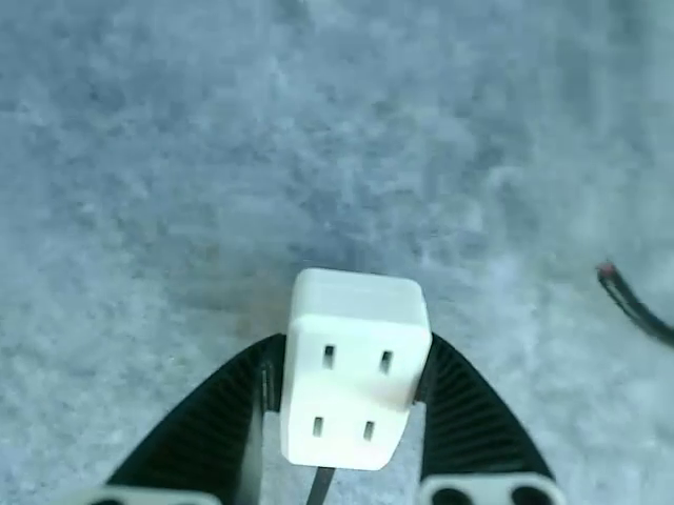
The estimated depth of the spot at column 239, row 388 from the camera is 10.0 cm.
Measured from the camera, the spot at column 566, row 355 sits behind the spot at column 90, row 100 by 3.2 cm.
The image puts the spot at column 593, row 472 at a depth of 16.9 cm.
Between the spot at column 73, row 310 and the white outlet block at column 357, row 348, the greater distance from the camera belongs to the spot at column 73, row 310.
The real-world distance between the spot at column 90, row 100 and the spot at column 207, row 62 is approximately 3.0 cm.
